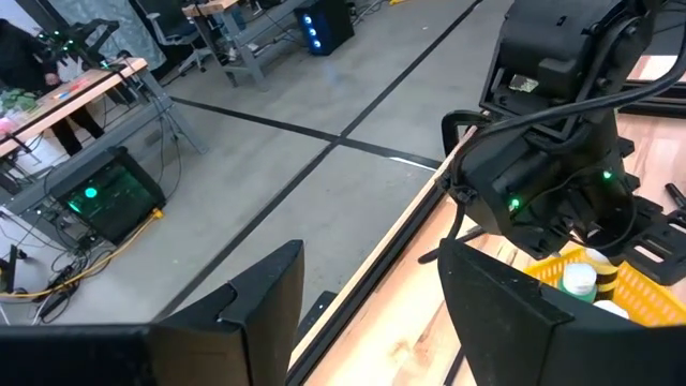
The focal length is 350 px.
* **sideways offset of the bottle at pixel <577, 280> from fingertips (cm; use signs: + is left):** -21.6
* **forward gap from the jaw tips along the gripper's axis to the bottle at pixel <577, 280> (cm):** 19.2
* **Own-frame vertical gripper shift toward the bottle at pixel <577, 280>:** down
